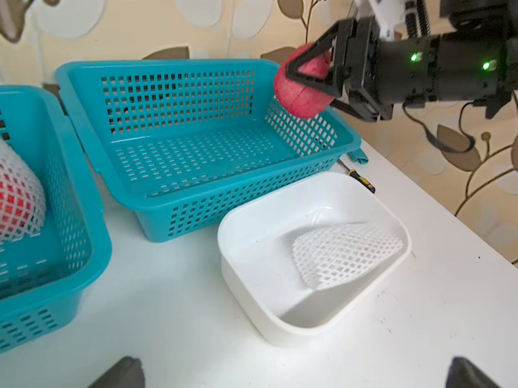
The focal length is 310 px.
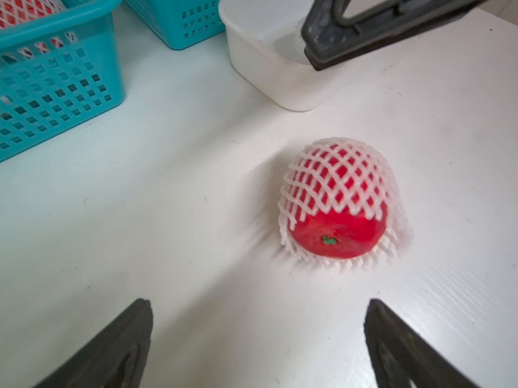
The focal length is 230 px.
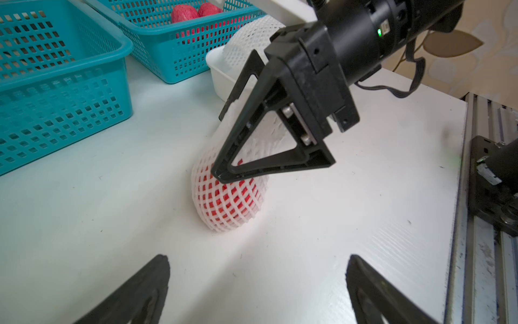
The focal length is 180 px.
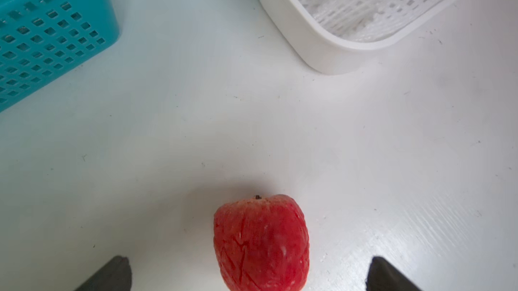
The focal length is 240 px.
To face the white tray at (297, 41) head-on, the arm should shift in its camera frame up.
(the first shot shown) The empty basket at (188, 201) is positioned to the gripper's left.
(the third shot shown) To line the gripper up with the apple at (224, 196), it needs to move 3.2 centimetres to the left.
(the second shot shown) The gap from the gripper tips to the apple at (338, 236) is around 7.4 centimetres.
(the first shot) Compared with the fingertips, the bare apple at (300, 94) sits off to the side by 0.6 centimetres to the right.
